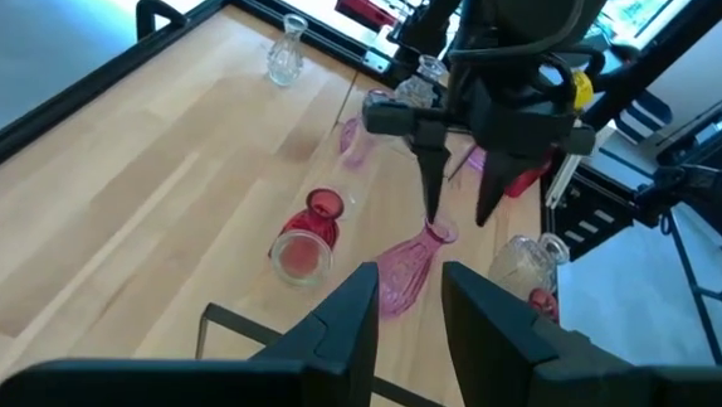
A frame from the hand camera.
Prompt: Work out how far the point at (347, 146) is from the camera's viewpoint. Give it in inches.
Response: 22.3 in.

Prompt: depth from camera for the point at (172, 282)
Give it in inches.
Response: 17.7 in.

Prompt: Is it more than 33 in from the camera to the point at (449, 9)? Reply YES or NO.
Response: NO.

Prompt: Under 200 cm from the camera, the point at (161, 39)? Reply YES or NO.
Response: YES.

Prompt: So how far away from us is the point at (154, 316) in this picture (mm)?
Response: 422 mm.

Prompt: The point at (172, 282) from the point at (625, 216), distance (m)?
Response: 0.888 m.

